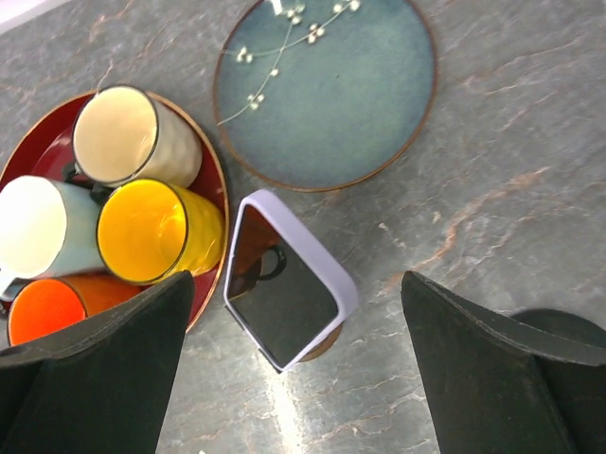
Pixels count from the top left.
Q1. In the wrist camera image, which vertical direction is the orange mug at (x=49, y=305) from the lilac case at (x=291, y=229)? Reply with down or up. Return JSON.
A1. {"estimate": "down"}

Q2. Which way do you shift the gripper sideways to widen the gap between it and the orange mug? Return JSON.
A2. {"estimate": "right"}

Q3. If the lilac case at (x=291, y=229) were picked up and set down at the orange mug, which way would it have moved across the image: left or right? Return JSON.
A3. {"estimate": "left"}

